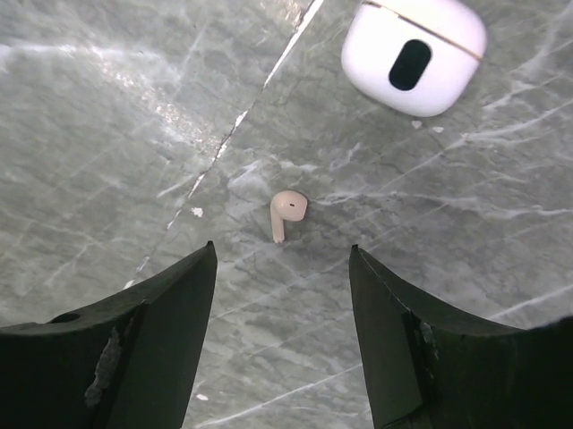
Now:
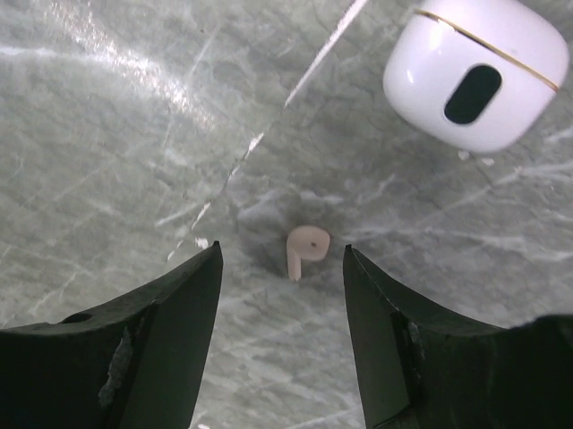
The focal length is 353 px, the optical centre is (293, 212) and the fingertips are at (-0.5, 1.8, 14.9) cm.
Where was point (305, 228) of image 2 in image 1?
[286, 193]
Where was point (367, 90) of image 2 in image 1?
[331, 71]
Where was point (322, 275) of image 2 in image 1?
[303, 239]
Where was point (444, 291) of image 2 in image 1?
[412, 251]
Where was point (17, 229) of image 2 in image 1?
[38, 204]
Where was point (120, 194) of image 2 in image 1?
[127, 169]
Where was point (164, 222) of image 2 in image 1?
[164, 193]
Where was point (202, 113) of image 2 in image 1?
[196, 95]
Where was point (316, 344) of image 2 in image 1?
[301, 307]
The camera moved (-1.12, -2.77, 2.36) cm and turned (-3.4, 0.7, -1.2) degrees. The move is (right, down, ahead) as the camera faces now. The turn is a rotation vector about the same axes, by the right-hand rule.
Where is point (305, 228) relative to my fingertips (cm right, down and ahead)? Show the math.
In image 1: (286, 193)
Lens distortion: small
With the camera's turn undone = (286, 193) rotated by (3.4, -0.7, 1.2) degrees = (282, 172)
Disparity in y = 172 - 228 = -56 px
Pixels from centre = 172 - 212 = -40 px
Depth = (focal length * move down - pixels from centre * move ahead) / disparity = (353 * (-2.77) - (-40) * 2.36) / (-56) = (-977.81 - (-94.4)) / (-56) = -883.41 / (-56) = 15.8 cm
Right of the camera = (x - centre x) * depth / focal length = (305 - 293) * 15.8 / 353 = 0.5 cm
Down from the camera = (y - centre y) * depth / focal length = (228 - 212) * 15.8 / 353 = 0.7 cm
From the fingertips = (right, down, depth) - fingertips = (0.5, 0.7, 15.8) - (-0.5, 1.8, 14.9) = (1.0, -1.1, 0.9) cm
Between the fingers? maybe
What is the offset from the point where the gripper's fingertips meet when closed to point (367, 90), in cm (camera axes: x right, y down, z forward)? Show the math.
In image 1: (331, 71)
Lens distortion: small
With the camera's turn undone = (331, 71) rotated by (3.4, -0.7, 1.2) degrees = (331, 47)
Disparity in y = 47 - 90 = -43 px
Pixels from centre = 47 - 212 = -165 px
Depth = (focal length * move down - pixels from centre * move ahead) / disparity = (353 * (-2.77) - (-165) * 2.36) / (-43) = (-977.81 - (-389.4)) / (-43) = -588.41 / (-43) = 13.7 cm
Right of the camera = (x - centre x) * depth / focal length = (367 - 293) * 13.7 / 353 = 2.9 cm
Down from the camera = (y - centre y) * depth / focal length = (90 - 212) * 13.7 / 353 = -4.7 cm
From the fingertips = (right, down, depth) - fingertips = (2.9, -4.7, 13.7) - (-0.5, 1.8, 14.9) = (3.4, -6.5, -1.2) cm
Between the fingers? no
